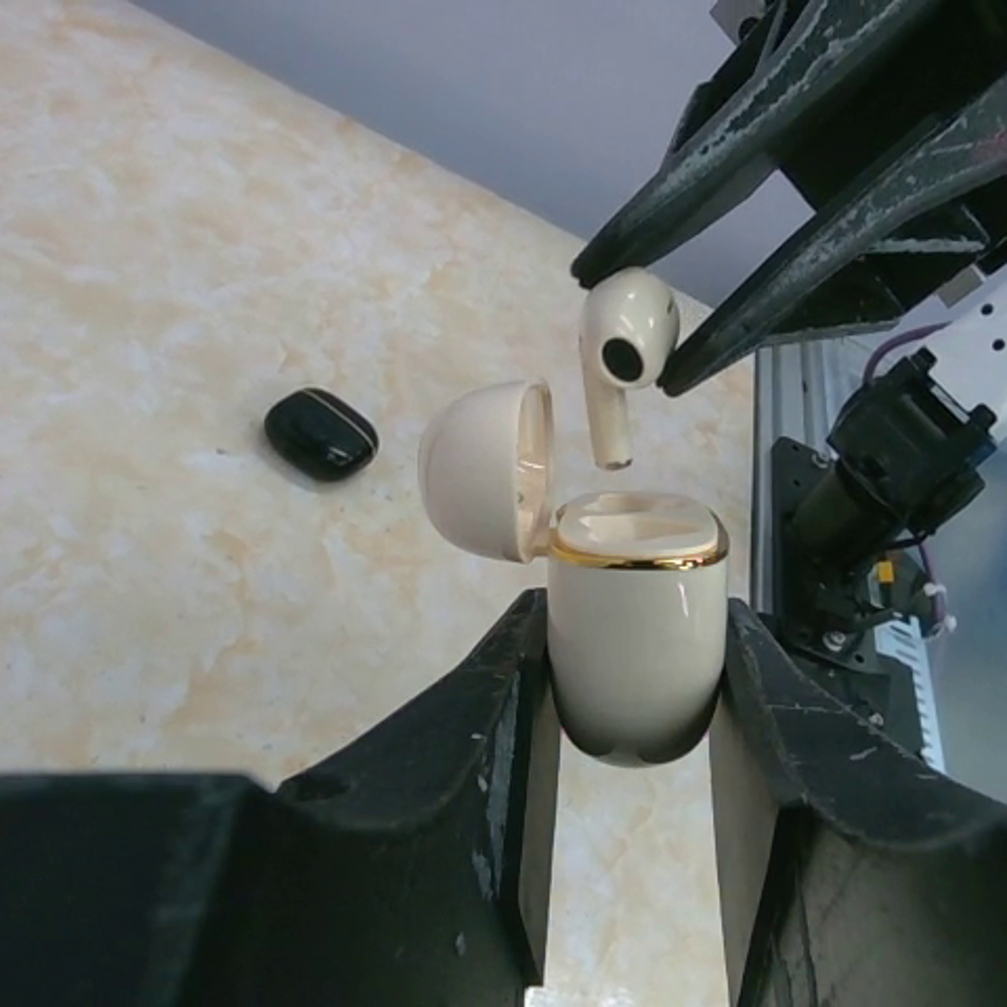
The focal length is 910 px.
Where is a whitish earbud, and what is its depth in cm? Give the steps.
Pixel: (626, 319)
Edges: (584, 369), (661, 369)
Size in the image = 661 - 584 = 77 px
Real size ~ 1.1 cm
Distance from the camera = focal length * real size / size in the image = 910 * 1.1 / 77 = 13.0 cm
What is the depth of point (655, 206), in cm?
12.9
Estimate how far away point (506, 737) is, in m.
0.090
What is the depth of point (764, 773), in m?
0.080
